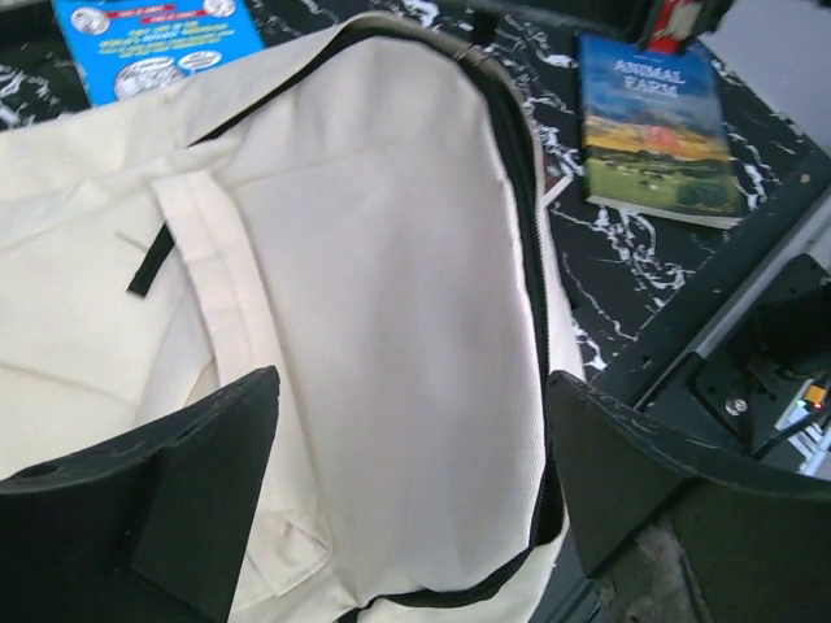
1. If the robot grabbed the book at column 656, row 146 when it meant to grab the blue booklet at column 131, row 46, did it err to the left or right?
right
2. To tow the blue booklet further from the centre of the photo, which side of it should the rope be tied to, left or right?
left
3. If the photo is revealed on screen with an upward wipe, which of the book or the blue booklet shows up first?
the book
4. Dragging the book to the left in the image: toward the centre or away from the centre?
toward the centre
